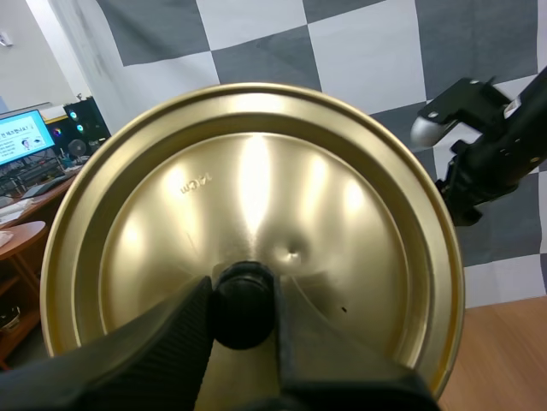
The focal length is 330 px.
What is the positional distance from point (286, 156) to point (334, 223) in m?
0.037

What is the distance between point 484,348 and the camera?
0.538m

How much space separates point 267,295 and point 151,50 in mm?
543

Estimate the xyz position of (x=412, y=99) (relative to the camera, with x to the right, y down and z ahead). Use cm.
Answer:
(21.1, -16.7, 52.6)

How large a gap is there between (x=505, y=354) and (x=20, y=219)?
2.713 m

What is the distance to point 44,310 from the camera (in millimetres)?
141

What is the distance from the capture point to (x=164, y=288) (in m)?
0.145

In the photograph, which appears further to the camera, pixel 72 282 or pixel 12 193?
pixel 12 193

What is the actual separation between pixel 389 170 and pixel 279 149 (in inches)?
1.94

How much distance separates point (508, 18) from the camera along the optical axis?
0.467m

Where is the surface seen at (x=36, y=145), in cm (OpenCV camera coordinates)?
(-240.4, -59.0, 325.2)

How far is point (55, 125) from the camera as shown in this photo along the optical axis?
355.4 centimetres

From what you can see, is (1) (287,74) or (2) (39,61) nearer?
(1) (287,74)

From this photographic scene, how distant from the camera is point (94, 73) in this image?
1.769 feet

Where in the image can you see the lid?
(282,197)

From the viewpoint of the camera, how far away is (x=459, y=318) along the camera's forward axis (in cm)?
13.9

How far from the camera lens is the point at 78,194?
0.146 metres

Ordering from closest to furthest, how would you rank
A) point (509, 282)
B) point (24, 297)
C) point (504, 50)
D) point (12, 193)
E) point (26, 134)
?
point (504, 50) < point (509, 282) < point (24, 297) < point (12, 193) < point (26, 134)
